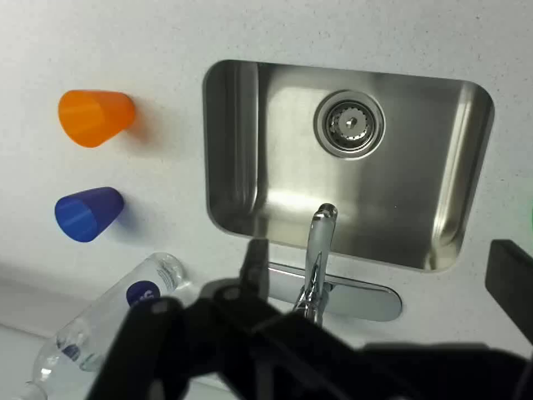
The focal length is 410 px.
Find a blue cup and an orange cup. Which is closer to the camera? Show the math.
Blue cup: at (87, 210), depth: about 61.0 cm
Orange cup: at (97, 111), depth: about 54.1 cm
Comparison: 54.1 < 61.0
Closer: orange cup
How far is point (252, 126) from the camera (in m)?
0.71
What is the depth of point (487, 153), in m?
0.50
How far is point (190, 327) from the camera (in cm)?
11.1
